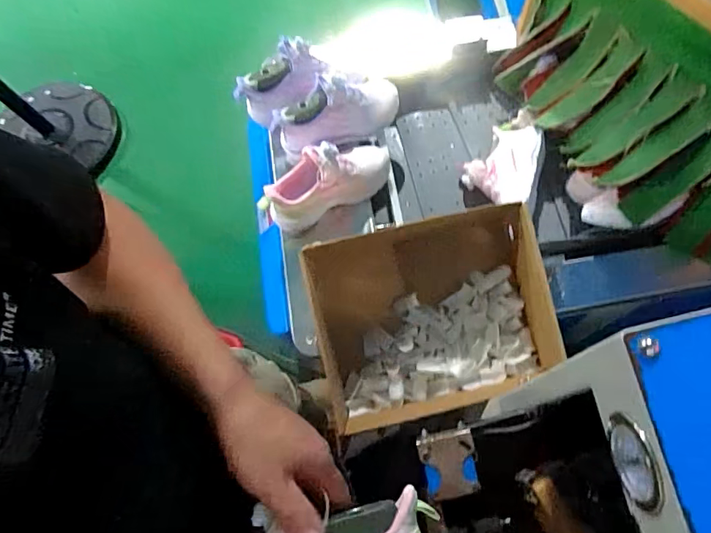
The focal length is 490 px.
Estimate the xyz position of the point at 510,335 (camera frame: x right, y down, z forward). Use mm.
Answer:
(235, 105, 729)

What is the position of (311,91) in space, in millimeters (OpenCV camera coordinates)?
(-69, -282, 808)

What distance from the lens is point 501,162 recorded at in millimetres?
858

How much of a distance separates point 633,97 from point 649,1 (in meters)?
0.135

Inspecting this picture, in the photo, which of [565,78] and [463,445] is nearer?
[463,445]

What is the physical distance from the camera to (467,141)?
949 mm

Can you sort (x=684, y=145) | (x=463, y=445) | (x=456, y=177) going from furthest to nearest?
(x=456, y=177) → (x=684, y=145) → (x=463, y=445)

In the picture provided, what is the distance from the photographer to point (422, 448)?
503 mm

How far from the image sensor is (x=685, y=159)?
0.693 metres

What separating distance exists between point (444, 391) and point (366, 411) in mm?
119

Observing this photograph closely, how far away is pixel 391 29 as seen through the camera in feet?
5.554

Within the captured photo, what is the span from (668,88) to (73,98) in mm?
1776

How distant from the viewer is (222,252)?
7.019 ft

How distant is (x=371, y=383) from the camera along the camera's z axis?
73.5 cm

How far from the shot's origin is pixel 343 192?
80.0 centimetres

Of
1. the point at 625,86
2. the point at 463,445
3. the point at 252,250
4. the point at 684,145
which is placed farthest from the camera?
the point at 252,250

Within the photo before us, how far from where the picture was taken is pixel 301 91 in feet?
2.673

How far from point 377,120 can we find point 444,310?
0.351 m

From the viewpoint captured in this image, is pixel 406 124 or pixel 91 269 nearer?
pixel 91 269

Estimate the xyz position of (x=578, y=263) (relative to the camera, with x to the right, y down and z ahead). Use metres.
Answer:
(0.364, -0.004, 0.776)

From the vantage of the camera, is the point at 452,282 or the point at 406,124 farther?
the point at 406,124

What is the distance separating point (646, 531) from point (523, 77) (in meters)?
0.806

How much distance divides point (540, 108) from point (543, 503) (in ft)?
2.144
